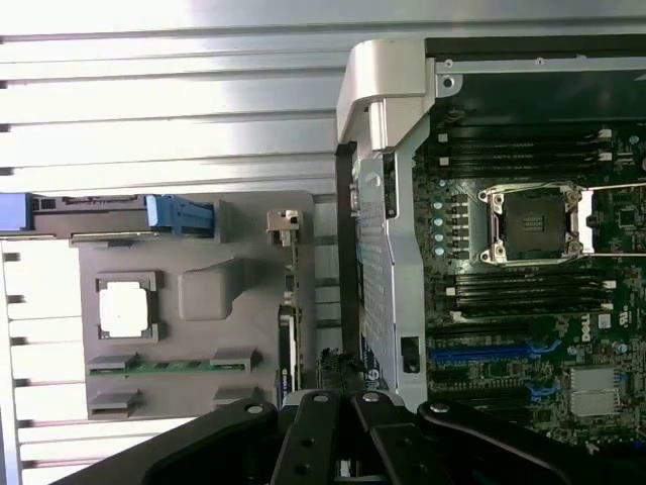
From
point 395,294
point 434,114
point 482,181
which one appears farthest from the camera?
point 482,181

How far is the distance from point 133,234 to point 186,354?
7.15 inches

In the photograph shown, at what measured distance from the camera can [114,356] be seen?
0.368 metres

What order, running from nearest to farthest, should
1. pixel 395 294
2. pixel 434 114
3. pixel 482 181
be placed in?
pixel 395 294 → pixel 434 114 → pixel 482 181

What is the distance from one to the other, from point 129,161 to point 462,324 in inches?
13.64

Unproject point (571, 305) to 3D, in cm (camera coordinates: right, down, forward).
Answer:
(23.3, 5.5, 36.7)

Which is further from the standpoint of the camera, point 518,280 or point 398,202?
point 518,280

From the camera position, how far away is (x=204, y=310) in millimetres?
236

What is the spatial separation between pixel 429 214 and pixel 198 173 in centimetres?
21.9

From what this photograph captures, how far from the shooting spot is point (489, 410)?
1.221 ft

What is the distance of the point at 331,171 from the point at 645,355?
0.348 metres

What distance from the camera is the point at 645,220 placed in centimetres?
37.1

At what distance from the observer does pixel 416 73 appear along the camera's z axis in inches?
8.25

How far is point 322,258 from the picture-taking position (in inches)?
15.05

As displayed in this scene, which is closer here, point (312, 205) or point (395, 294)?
point (395, 294)

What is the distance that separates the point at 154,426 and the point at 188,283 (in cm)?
22.5

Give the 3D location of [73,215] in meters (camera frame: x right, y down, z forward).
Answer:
(-0.140, -0.018, 0.221)

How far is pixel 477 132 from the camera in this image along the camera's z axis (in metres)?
0.361

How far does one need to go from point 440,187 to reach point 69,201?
0.288 meters

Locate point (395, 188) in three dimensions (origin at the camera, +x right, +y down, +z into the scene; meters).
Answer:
(0.042, -0.034, 0.229)

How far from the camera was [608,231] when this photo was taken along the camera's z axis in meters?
0.370

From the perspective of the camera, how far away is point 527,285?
366mm

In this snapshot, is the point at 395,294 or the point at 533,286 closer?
the point at 395,294
